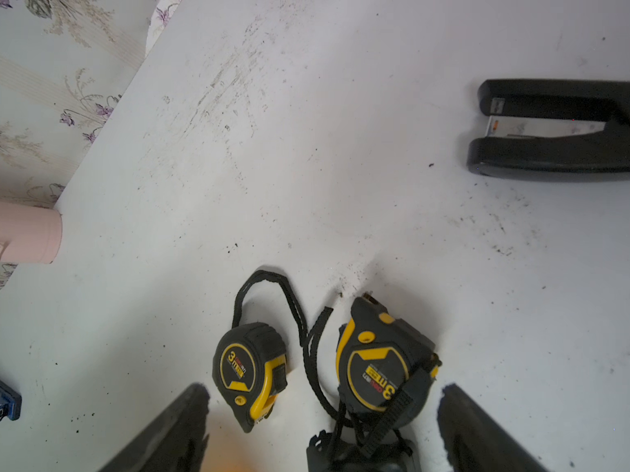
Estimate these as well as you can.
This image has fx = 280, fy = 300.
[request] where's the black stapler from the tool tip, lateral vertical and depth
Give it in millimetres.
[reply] Right by 133 millimeters, up by 73 millimeters, forward by 96 millimeters
